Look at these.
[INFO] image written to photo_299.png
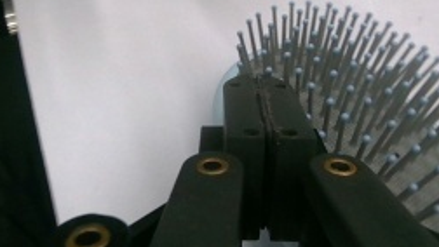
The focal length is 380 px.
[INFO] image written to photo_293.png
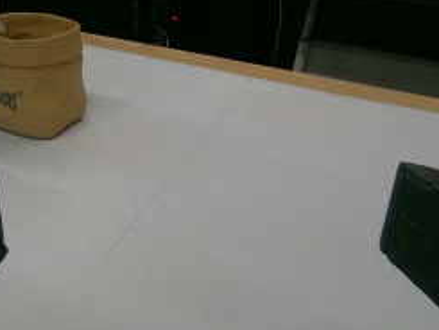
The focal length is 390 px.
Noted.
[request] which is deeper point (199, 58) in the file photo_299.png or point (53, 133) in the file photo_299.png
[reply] point (199, 58) in the file photo_299.png
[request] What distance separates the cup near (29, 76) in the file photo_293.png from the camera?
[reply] around 25.1 cm
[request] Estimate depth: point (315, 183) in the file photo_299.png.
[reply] around 7.0 cm
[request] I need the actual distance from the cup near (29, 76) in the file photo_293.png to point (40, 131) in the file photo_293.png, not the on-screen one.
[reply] around 4.3 cm
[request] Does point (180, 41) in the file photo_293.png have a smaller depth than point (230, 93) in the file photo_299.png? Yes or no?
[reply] no
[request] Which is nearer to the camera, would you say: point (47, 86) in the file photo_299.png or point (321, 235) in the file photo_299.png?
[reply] point (321, 235) in the file photo_299.png
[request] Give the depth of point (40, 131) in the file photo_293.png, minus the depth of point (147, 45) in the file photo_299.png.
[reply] 11.2 cm
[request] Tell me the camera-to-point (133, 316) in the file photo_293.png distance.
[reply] around 17.0 cm
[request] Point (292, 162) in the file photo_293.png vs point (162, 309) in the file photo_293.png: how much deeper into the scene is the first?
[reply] around 11.5 cm
